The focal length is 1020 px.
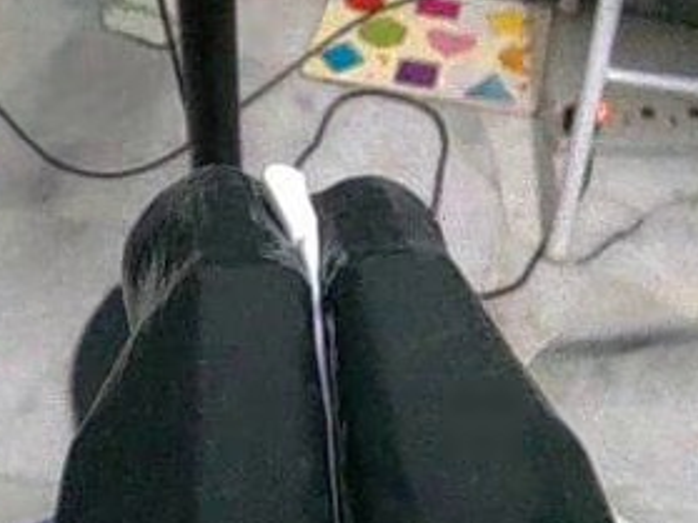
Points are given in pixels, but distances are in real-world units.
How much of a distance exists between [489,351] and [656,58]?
1147 millimetres

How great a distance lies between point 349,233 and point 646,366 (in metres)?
0.877

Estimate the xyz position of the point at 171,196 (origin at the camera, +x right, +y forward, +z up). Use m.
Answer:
(-0.018, 0.098, 0.006)

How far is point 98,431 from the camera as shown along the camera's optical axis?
0.217 feet

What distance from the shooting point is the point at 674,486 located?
861 millimetres

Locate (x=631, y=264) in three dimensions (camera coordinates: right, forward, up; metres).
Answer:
(0.256, 0.986, 0.000)

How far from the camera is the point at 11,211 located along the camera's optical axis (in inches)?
39.17

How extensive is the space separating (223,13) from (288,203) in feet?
1.695

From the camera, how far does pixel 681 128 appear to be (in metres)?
1.093

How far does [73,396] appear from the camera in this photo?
0.870m

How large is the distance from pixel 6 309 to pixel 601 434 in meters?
0.535

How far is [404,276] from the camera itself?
0.255 ft

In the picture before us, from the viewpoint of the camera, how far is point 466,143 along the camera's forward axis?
1.072m

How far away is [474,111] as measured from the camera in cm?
110.3

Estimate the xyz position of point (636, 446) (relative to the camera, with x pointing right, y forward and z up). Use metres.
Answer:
(0.228, 0.879, -0.148)

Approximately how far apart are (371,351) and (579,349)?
0.882 meters

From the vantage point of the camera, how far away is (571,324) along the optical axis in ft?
3.099
